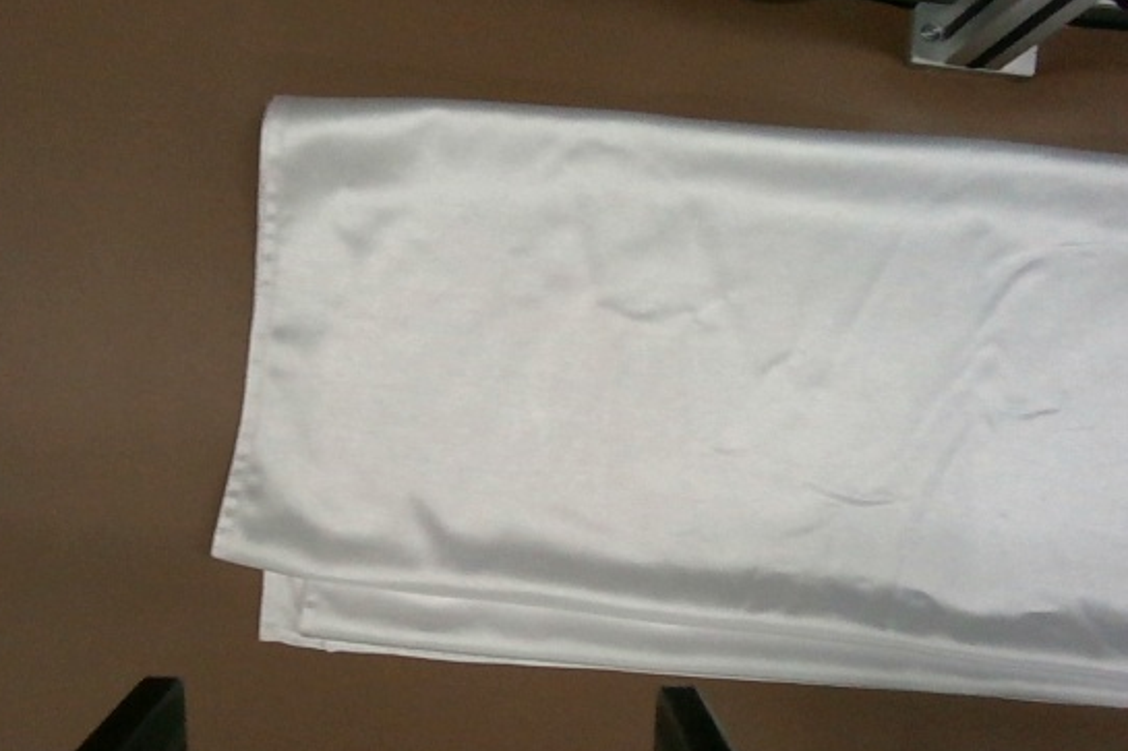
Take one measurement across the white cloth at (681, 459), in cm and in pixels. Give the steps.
Physical span: about 35.3 cm
Edges: (666, 672), (706, 125)
Span in pixels = sqrt((706 - 666)^2 + (672 - 125)^2) = 548 px
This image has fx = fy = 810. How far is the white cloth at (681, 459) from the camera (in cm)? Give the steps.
Distance from the camera = focal length * physical span / span in pixels = 810 * 35.3 / 548 = 52.2 cm
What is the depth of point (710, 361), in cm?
51.8
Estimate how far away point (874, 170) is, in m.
0.516
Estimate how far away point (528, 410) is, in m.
0.521
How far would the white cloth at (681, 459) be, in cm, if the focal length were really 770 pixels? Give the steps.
Distance from the camera = focal length * physical span / span in pixels = 770 * 35.3 / 548 = 49.6 cm
